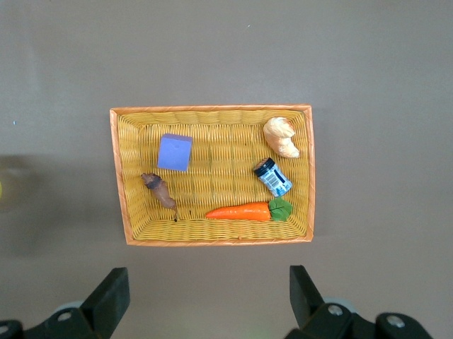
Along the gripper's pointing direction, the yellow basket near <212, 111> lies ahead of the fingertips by 39cm.
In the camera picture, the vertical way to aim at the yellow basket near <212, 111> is up.
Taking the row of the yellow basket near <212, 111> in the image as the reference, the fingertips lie below it.
